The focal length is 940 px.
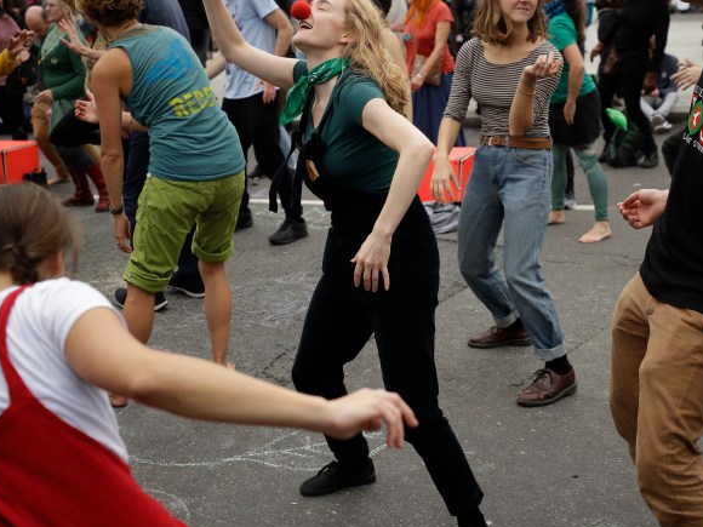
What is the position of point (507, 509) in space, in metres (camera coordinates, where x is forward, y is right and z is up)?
(3.45, 0.57, -0.90)

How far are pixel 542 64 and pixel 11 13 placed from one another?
11.0 m

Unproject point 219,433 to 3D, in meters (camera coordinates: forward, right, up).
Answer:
(4.18, -0.58, -0.74)

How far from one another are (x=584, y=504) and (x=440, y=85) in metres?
5.71

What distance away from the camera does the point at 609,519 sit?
3349 mm

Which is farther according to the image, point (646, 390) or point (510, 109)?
point (510, 109)

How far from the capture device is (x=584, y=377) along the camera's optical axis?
452cm

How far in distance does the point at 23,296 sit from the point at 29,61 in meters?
10.5

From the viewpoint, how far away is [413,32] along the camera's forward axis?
879 cm

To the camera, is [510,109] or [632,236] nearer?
[510,109]

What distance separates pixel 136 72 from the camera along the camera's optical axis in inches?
172

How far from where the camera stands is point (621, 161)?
29.1ft

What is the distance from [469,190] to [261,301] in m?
1.83

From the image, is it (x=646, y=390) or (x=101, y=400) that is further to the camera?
(x=646, y=390)

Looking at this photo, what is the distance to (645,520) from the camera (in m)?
3.32

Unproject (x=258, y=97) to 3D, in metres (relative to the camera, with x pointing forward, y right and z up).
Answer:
(7.06, -0.69, 1.24)

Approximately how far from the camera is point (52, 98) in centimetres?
726

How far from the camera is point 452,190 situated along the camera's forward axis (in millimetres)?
4286

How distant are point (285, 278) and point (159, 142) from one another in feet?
6.47

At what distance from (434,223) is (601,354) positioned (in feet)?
8.35

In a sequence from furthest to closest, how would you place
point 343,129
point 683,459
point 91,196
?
point 91,196 → point 343,129 → point 683,459

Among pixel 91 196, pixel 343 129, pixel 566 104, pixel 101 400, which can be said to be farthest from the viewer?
pixel 91 196

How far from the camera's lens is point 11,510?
1678 millimetres
